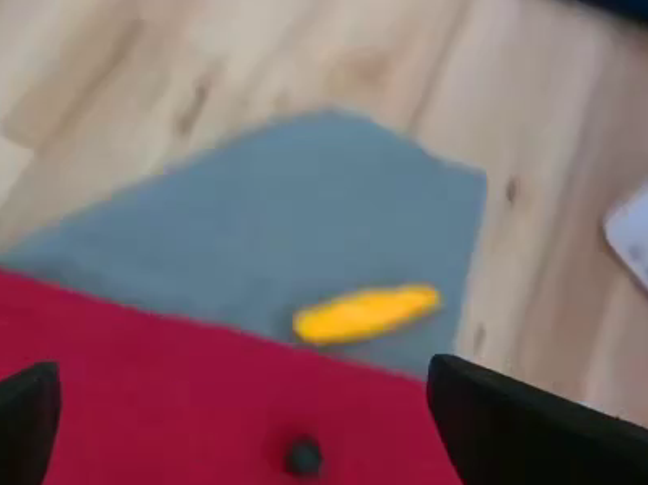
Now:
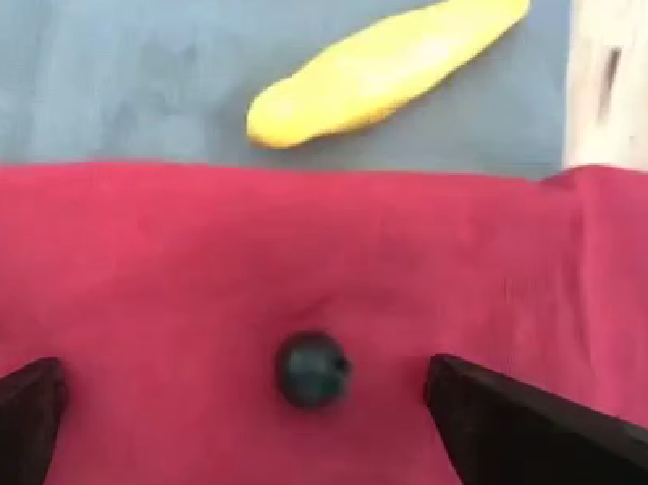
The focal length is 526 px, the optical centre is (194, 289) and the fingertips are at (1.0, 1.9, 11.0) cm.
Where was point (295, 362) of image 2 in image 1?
[297, 451]
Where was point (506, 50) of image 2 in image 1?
[429, 319]
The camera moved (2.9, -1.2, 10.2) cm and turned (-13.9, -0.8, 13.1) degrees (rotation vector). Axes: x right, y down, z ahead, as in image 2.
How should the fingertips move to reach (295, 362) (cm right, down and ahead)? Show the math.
Same point in image 1: (297, 451)
Lens distortion: small
Without the rotation = (297, 451) rotated by (13.9, 0.8, -13.1) degrees = (319, 293)
Shift in y = 293 − 362 = -69 px
Pixels from centre = 293 − 289 = 4 px
Depth = (focal length × move down − pixels from centre × move ahead) / shift = (526 × (-1.2) − 4 × 10.2) / (-69) = (-631.2 − 40.8) / (-69) = -672 / (-69) = 9.7 cm
Right of the camera = (x − centre x) × depth / focal length = (295 − 194) × 9.7 / 526 = 1.9 cm
Down from the camera = (y − centre y) × depth / focal length = (362 − 289) × 9.7 / 526 = 1.3 cm
From the fingertips = (right, down, depth) − fingertips = (1.9, 1.3, 9.7) − (1.0, 1.9, 11.0) = (0.9, -0.6, -1.3) cm
Between the fingers? yes
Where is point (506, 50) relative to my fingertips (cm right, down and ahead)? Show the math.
Same point in image 1: (429, 319)
Lens distortion: small
Without the rotation = (429, 319) rotated by (13.9, 0.8, -13.1) degrees = (431, 134)
Shift in y = 134 − 50 = 84 px
Pixels from centre = 134 − 289 = -155 px
Depth = (focal length × move down − pixels from centre × move ahead) / shift = (526 × (-1.2) − (-155) × 10.2) / 84 = (-631.2 − (-1581)) / 84 = 949.8 / 84 = 11.3 cm
Right of the camera = (x − centre x) × depth / focal length = (506 − 194) × 11.3 / 526 = 6.7 cm
Down from the camera = (y − centre y) × depth / focal length = (50 − 289) × 11.3 / 526 = -5.1 cm
From the fingertips = (right, down, depth) − fingertips = (6.7, -5.1, 11.3) − (1.0, 1.9, 11.0) = (5.7, -7.0, 0.3) cm
Between the fingers? no
